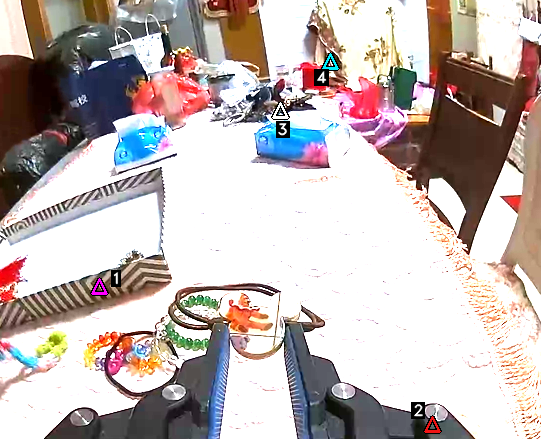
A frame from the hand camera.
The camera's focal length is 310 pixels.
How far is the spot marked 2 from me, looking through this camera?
5.8 centimetres.
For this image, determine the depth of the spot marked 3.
69.9 centimetres.
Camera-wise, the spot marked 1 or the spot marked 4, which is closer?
The spot marked 1.
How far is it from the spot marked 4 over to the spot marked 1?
288.9 centimetres.
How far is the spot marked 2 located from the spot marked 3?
71.3 centimetres.
